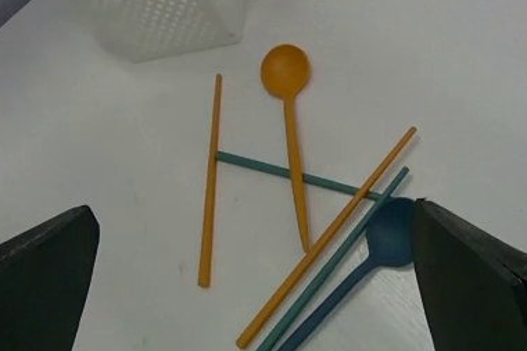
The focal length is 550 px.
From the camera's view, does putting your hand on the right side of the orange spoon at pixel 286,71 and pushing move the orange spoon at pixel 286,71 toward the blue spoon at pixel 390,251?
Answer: no
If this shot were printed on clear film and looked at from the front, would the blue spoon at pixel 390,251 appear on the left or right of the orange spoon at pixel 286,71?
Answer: right
